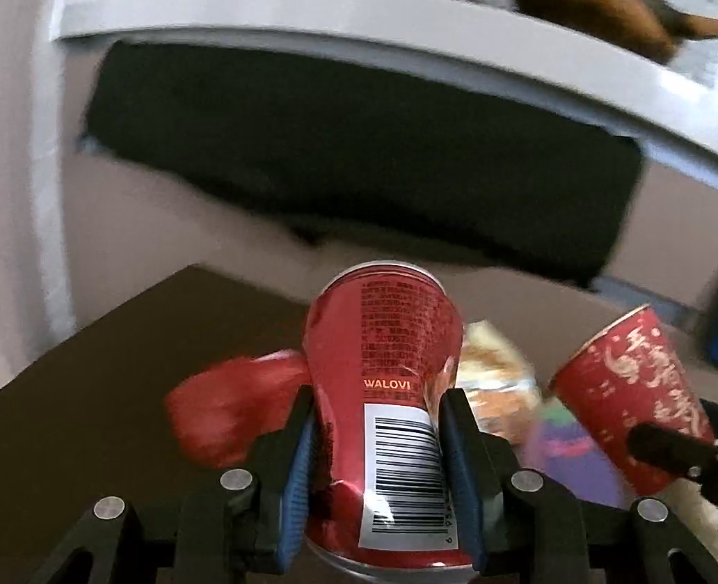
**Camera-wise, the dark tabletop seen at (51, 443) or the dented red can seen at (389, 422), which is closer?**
The closer one is the dented red can.

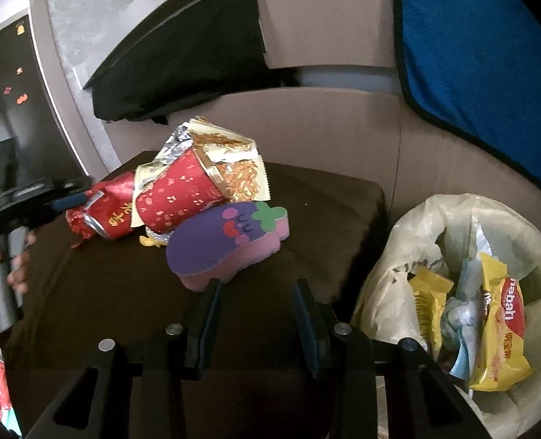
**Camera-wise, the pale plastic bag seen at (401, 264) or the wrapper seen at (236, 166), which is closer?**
The closer one is the pale plastic bag.

